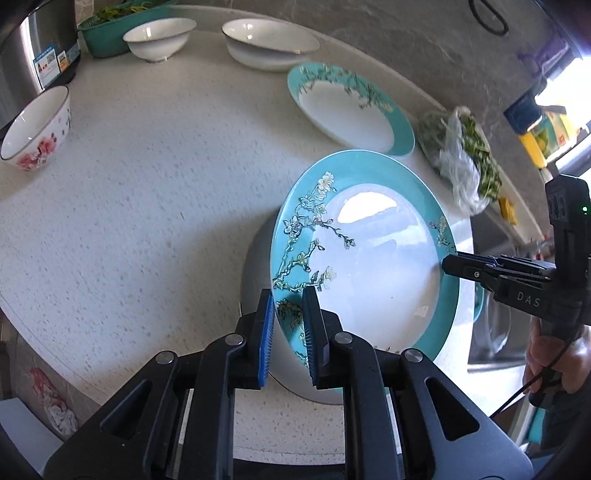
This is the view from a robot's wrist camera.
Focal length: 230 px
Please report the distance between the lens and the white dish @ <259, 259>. 7.4 in
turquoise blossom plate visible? yes
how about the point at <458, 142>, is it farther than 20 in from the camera no
